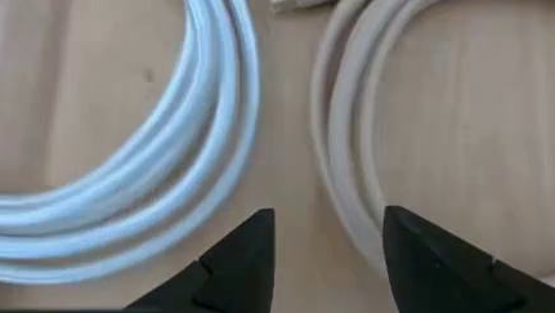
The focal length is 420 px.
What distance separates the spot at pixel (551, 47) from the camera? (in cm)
13.5 cm
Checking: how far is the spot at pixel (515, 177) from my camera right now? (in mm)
132 mm
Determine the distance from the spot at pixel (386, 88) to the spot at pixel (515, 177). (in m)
0.050 m
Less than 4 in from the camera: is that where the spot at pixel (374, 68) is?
no
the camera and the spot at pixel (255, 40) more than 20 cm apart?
no
